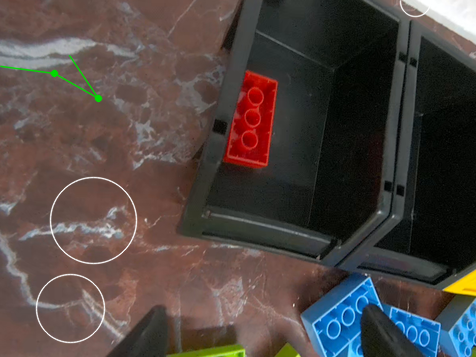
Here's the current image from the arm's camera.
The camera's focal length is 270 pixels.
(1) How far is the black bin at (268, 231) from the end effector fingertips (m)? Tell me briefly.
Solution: Around 0.079m, I'd say.
